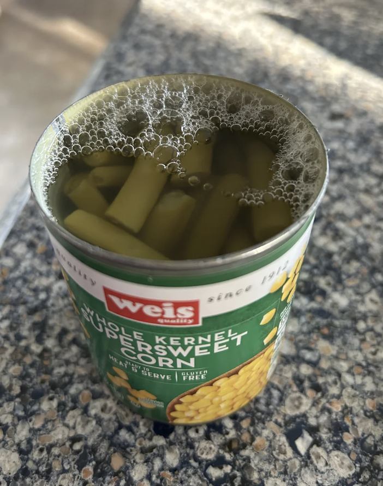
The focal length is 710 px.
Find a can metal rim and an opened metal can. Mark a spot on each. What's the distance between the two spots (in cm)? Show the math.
Can metal rim: pixel (197, 262), depth ≈ 16.6 cm
Opened metal can: pixel (183, 307), depth ≈ 18.1 cm
Difference in the image plane ≈ 1.2 cm
Depth difference = 18.1 - 16.6 = 1.5 cm
Distance = sqrt(difference in the image plane^2 + depth difference^2) = sqrt(1.2^2 + 1.5^2) = 1.9 cm
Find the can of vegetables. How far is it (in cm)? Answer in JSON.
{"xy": [180, 235], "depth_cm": 20.0}
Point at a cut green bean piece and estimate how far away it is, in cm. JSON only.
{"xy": [108, 236], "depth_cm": 19.4}
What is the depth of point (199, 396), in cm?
22.0
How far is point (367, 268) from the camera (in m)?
0.291
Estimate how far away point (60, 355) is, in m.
0.262
